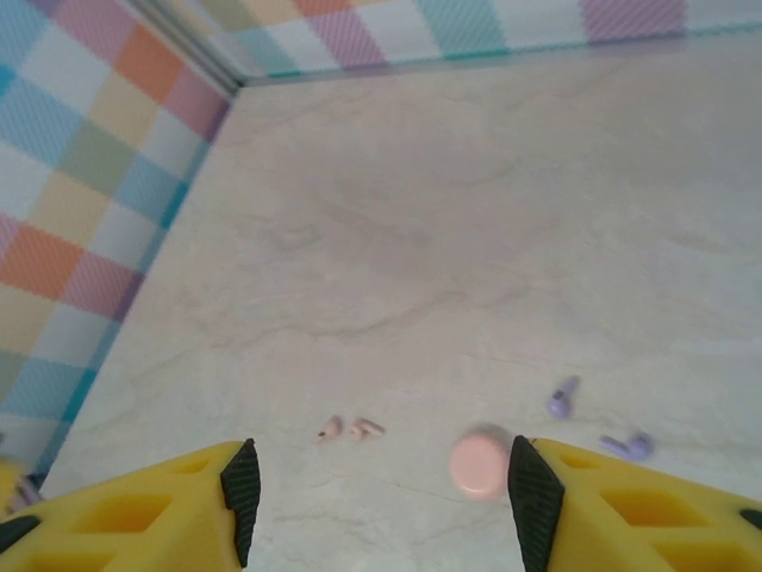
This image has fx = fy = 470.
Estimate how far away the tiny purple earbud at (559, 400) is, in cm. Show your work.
True size ≈ 3.1 cm
Endpoints: (555, 417), (566, 379)
Size in the image = √((566 − 555)² + (417 − 379)²) = 40 px
Depth = focal length × true size / size in the image = 470 × 3.1 / 40 = 36.4 cm
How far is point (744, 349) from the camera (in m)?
0.317
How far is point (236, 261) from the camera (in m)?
0.632
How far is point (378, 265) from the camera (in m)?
0.507
